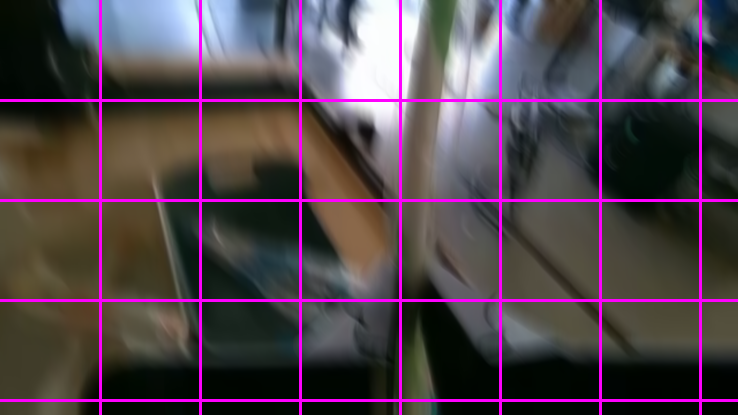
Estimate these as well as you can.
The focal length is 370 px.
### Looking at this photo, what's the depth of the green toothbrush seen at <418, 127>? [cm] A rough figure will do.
9

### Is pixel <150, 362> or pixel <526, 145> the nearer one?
pixel <150, 362>

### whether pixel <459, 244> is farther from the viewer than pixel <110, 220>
yes

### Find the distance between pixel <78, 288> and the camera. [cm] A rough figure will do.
28

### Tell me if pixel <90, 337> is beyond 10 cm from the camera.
yes

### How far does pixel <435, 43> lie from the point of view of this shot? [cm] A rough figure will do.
8

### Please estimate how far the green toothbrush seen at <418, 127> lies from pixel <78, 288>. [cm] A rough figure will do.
32

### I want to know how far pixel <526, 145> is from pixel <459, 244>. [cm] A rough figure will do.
57

